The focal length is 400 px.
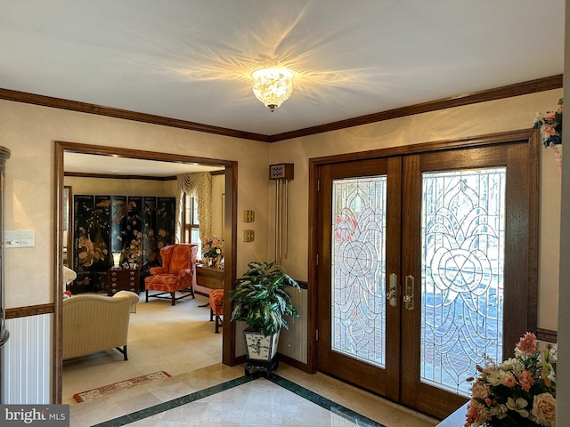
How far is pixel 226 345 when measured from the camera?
13.5 ft

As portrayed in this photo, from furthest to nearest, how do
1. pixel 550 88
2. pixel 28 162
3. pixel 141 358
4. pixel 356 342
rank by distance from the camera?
pixel 141 358 → pixel 356 342 → pixel 28 162 → pixel 550 88

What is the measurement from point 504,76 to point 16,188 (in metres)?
3.32

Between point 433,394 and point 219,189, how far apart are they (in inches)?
201

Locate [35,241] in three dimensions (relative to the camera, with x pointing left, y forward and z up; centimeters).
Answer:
(182, 289, -20)

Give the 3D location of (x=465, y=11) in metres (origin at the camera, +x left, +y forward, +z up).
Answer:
(-0.74, 1.63, 0.83)

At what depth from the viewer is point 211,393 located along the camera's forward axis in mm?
3488

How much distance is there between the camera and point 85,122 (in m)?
3.13

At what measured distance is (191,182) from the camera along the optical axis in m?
7.80

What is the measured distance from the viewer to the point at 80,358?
4.40 m

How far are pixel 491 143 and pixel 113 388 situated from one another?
3723mm

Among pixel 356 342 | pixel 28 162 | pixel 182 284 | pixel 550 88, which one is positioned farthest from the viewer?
pixel 182 284

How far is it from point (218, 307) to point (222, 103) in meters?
3.05

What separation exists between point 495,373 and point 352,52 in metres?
1.58

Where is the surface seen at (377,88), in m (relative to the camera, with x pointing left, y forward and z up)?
(-0.62, 2.67, 0.84)

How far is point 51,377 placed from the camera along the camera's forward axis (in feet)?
9.70

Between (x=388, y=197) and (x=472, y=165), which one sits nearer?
(x=472, y=165)

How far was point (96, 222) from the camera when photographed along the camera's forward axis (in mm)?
7809

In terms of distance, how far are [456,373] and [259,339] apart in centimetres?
176

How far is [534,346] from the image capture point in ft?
4.50

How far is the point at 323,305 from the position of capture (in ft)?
12.7

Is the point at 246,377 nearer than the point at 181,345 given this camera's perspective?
Yes

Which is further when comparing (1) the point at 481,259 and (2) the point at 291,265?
(2) the point at 291,265
